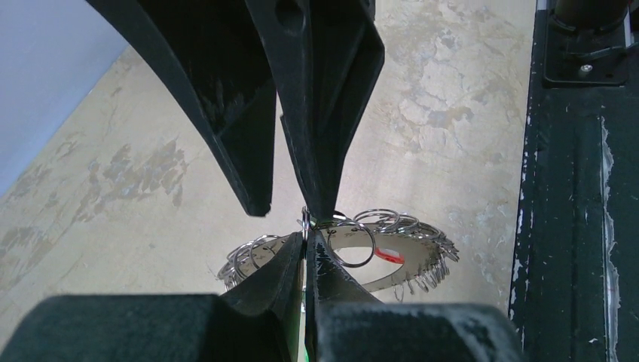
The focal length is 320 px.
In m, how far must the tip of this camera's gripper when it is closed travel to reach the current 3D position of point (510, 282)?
0.204

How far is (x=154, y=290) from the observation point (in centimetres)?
34.5

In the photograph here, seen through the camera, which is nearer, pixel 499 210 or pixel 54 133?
pixel 499 210

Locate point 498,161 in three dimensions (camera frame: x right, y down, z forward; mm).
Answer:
(171, -22, 317)

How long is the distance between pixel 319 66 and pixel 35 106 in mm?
665

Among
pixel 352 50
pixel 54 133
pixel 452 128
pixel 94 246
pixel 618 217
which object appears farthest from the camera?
pixel 54 133

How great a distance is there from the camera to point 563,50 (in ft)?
1.146

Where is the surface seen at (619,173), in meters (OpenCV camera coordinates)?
(0.253, -0.009, 0.274)

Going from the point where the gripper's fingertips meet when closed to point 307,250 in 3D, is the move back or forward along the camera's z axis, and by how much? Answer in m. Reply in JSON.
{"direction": "back", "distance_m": 0.030}

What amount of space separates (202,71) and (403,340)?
0.112 metres

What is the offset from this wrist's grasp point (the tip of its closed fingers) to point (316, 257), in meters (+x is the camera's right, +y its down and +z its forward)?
(0.005, -0.001, -0.042)

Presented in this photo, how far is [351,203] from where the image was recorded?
33.6 centimetres

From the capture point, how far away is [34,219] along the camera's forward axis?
45.3 centimetres

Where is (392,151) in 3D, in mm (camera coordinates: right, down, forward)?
(75, -36, 355)

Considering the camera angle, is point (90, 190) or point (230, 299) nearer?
point (230, 299)

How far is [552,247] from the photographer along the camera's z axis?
0.865ft

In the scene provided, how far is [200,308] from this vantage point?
0.105 ft

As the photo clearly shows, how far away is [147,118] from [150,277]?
26.5 centimetres

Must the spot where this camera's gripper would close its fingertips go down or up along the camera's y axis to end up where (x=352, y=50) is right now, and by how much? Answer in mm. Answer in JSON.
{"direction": "up", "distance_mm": 76}

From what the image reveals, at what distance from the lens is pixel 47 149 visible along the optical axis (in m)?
0.530

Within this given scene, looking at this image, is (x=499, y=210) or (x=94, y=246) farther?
(x=94, y=246)

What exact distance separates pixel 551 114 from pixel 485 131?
0.063m

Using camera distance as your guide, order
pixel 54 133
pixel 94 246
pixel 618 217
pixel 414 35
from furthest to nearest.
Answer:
1. pixel 54 133
2. pixel 414 35
3. pixel 94 246
4. pixel 618 217

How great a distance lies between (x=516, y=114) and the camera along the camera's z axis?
337mm

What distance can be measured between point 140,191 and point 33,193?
20.3cm

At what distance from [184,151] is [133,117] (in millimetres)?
147

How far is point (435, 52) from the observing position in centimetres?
41.1
